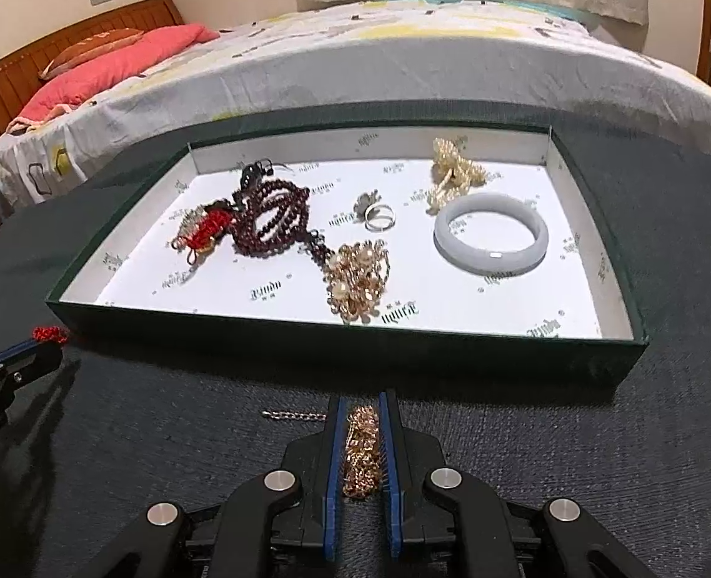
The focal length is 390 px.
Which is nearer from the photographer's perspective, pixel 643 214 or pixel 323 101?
pixel 643 214

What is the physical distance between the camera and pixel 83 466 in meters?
0.146

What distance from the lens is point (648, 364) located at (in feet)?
0.478

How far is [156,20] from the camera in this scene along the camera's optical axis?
62.06 inches

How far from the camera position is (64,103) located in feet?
2.819

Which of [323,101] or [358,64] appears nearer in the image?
[358,64]

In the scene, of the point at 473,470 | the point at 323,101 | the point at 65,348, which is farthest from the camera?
the point at 323,101

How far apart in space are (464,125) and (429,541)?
0.290 m

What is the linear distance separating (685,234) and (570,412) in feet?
0.667

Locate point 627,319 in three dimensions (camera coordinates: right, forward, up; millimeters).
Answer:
(118, 135, -12)

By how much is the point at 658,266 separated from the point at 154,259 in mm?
354

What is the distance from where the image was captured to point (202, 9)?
166.3 cm

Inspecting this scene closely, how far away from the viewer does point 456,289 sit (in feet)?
0.642

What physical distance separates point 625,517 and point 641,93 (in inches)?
20.19

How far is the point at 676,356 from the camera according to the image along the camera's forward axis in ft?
0.474

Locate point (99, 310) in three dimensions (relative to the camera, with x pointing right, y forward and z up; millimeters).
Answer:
(-140, 175, -10)

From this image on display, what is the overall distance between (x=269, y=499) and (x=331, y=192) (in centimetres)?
24.1

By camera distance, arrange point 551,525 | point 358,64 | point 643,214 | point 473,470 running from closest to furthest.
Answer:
1. point 551,525
2. point 473,470
3. point 643,214
4. point 358,64

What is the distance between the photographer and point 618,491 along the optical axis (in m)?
0.109

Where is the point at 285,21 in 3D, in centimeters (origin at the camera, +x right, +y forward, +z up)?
(-28.2, 123.4, 106.6)

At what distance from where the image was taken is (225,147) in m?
0.331

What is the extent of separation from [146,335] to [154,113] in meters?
0.608

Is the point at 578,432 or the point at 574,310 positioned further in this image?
the point at 574,310
